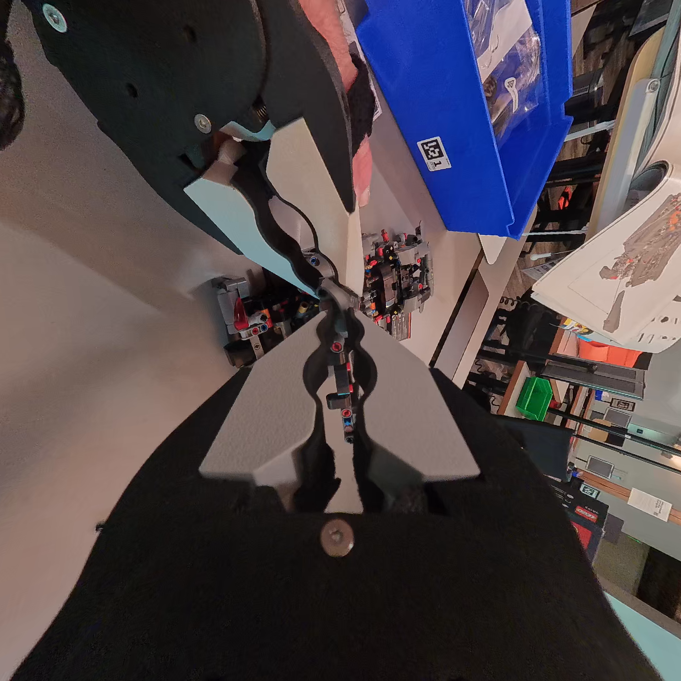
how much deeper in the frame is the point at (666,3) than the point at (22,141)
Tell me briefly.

Something like 77.9 centimetres.

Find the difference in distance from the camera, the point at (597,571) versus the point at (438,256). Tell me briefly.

Estimated 452.9 centimetres.

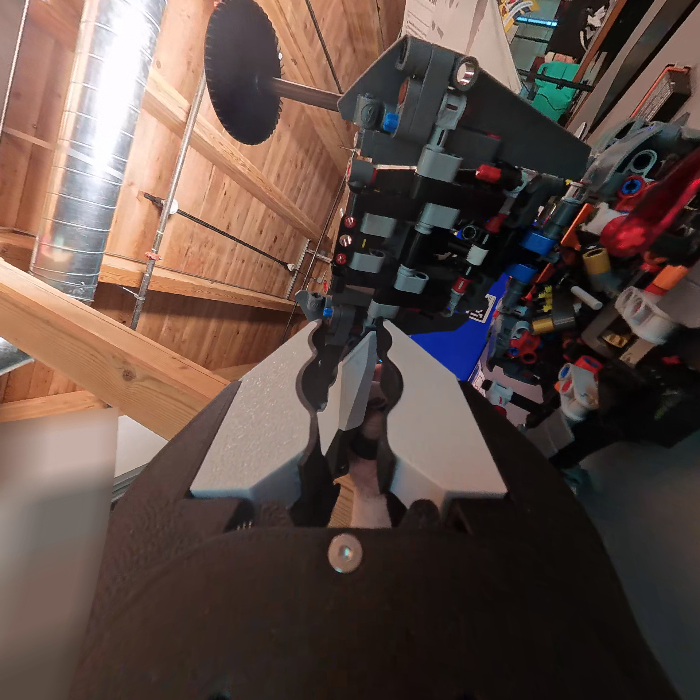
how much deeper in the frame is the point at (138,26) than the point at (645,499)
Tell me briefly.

Something like 122.0 centimetres.

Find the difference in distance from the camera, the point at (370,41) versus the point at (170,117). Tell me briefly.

Estimated 170.1 centimetres.

